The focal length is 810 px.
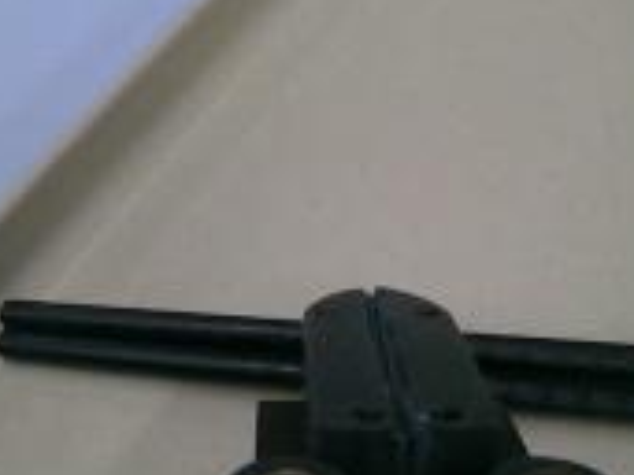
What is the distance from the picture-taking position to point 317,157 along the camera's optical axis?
134mm

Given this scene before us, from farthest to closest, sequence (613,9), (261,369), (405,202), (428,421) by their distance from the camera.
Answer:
(613,9)
(405,202)
(261,369)
(428,421)

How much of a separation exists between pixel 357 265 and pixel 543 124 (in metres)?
0.041

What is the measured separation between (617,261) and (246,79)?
6.9 centimetres

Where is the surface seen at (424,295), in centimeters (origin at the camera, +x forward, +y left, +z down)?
(12.1, -1.6, 0.9)

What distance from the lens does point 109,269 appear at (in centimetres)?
12.4

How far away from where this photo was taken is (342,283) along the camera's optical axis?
12.2 cm

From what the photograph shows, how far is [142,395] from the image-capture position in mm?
113

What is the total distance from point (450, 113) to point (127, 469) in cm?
7.8

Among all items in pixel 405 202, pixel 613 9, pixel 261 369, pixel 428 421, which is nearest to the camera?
pixel 428 421

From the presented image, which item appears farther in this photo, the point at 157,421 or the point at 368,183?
the point at 368,183

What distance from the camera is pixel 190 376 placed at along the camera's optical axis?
11.4cm

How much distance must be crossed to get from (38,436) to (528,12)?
4.35 inches

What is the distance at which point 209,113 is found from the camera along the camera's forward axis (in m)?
0.140

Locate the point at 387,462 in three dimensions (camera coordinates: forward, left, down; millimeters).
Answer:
(69, -6, 19)

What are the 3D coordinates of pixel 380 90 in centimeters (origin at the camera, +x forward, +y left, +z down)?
(14.2, -1.1, -2.5)

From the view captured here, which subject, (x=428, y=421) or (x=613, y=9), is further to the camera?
(x=613, y=9)

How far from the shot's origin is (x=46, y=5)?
0.160m

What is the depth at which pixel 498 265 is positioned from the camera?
4.83 inches

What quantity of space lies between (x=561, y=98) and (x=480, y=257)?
1.38 inches

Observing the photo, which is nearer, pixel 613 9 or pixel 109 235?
pixel 109 235

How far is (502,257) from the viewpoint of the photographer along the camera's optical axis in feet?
0.405

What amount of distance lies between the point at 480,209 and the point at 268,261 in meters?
0.034
